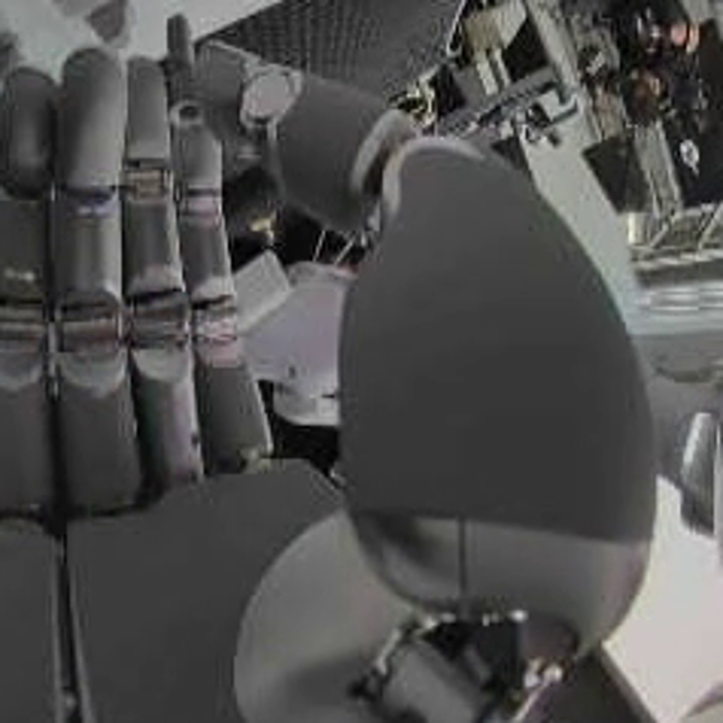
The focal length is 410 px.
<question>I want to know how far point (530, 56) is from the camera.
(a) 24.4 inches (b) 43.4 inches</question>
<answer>b</answer>
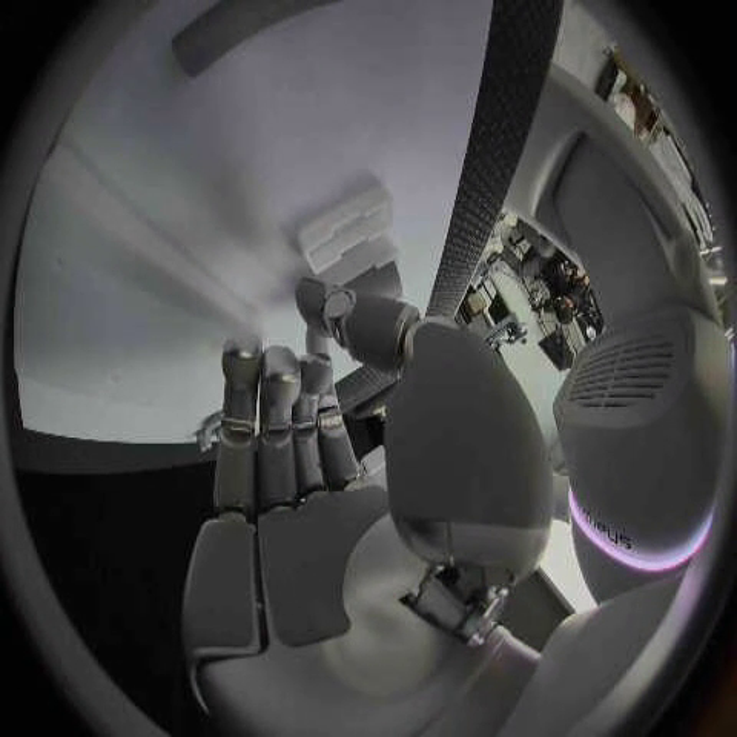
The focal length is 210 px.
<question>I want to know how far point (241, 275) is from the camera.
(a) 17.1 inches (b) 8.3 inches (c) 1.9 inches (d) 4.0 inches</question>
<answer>d</answer>
